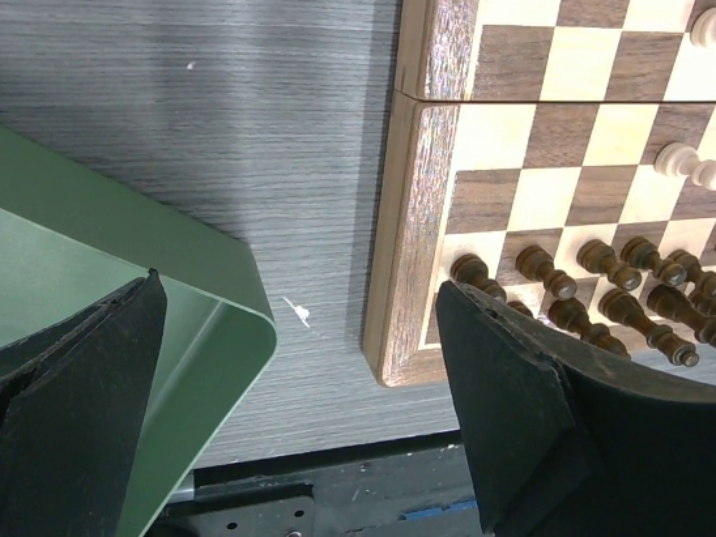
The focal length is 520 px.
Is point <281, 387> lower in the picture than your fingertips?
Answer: Yes
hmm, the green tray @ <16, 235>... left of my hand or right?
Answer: Left
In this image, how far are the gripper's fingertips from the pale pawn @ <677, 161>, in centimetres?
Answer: Approximately 18.5 centimetres
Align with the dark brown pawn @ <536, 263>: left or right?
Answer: Right
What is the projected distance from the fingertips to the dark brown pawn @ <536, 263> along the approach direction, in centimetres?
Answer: Approximately 5.5 centimetres
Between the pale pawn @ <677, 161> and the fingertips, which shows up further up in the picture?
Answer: The pale pawn @ <677, 161>
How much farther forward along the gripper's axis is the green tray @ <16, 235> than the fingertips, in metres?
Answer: Approximately 0.048 metres
